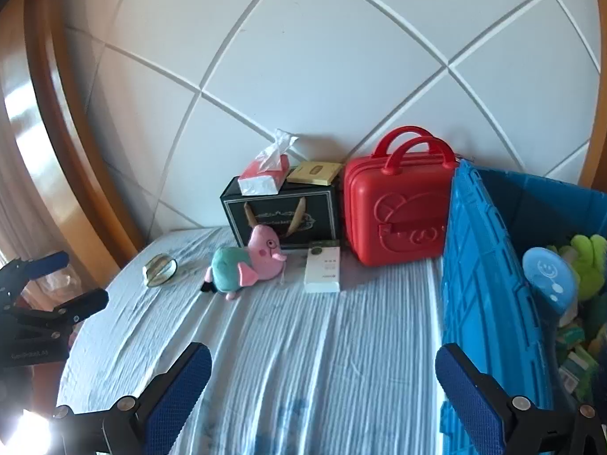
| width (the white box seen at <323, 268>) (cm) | 7.8 |
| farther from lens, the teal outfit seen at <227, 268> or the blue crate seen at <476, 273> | teal outfit |
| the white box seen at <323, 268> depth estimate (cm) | 61.0 |
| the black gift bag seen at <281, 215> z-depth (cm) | 64.0 |
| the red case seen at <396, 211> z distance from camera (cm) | 51.1 |
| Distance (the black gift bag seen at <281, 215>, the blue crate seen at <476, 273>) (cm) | 48.0 |
